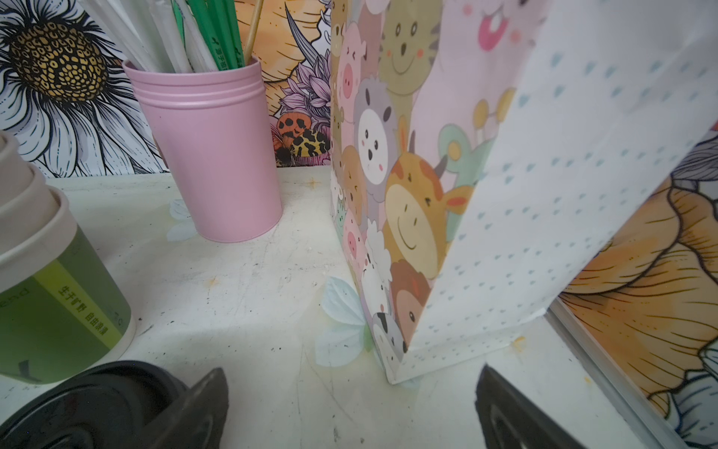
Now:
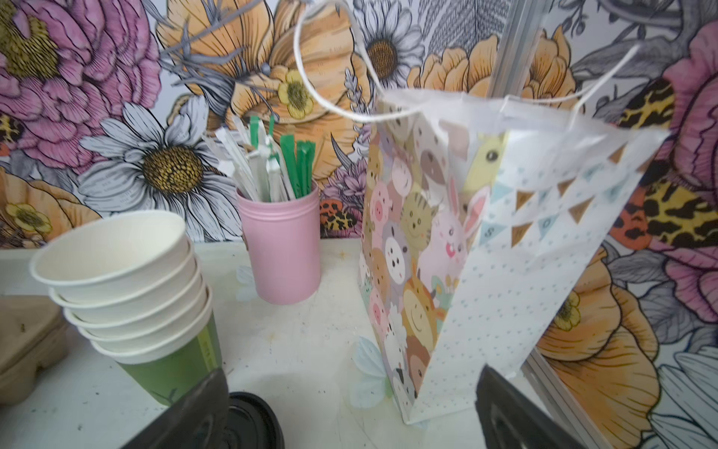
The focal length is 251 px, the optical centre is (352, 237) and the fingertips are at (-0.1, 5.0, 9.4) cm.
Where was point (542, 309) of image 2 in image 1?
[619, 207]
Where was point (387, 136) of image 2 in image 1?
out of view
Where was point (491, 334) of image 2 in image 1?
[531, 248]
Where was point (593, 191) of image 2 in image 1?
out of view
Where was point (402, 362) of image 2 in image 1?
[385, 303]
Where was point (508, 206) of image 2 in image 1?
out of view
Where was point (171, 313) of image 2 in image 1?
out of view
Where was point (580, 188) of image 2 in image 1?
out of view
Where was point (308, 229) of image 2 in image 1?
[251, 129]
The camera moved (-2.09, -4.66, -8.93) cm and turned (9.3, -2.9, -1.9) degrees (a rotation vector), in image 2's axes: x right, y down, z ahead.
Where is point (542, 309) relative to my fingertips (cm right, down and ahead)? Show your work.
Match in image 1: (619, 207)
Lens distortion: small
Without the rotation = (619, 207) rotated by (-9.3, 2.9, 1.9) degrees = (647, 257)
Disparity in x = 647 - 542 = 105 px
Pixels from centre = 647 - 352 = 295 px
Depth = (focal length * move right - pixels from centre * move ahead) / disparity = (251 * (-2.09) - 295 * (-8.93)) / 105 = (-524.59 - (-2634.35)) / 105 = 2109.76 / 105 = 20.1 cm
Right of the camera ~ 15.3 cm
Down from the camera ~ 5.4 cm
From the fingertips = (right, down, depth) - fingertips = (15.3, 5.4, 20.1) - (-0.1, 5.0, 9.4) = (15.4, 0.4, 10.7) cm
Would the fingertips close on that exact spot? no
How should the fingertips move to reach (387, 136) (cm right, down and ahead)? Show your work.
Match in image 1: out of view, so can't triangulate
Depth ~ 23.8 cm
Right of the camera ~ 3.4 cm
Down from the camera ~ -9.0 cm
From the fingertips = (right, down, depth) - fingertips = (3.4, -9.0, 23.8) - (-0.1, 5.0, 9.4) = (3.5, -14.0, 14.4) cm
Would the fingertips close on that exact spot? no
